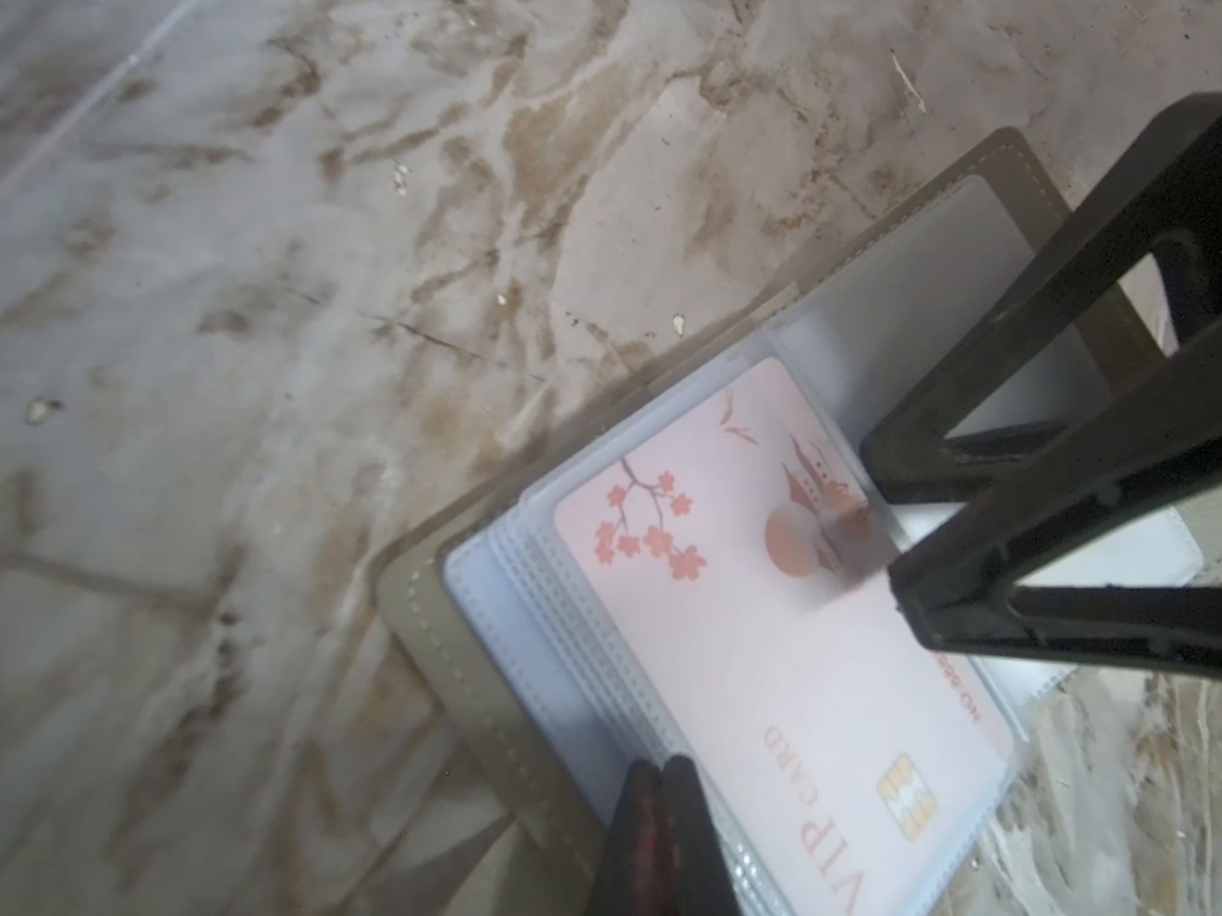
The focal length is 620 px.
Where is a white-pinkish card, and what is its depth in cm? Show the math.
Position in the image: (729, 542)
Opposite edges: (662, 431), (937, 882)
Apparent size = sqrt((937 - 662)^2 + (882 - 431)^2) = 528 px
Physical size ≈ 9.1 cm
Distance = focal length * physical size / apparent size = 620 * 9.1 / 528 = 10.7 cm
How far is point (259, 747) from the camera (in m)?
0.088
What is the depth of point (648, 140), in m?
0.140
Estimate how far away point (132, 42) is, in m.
0.105
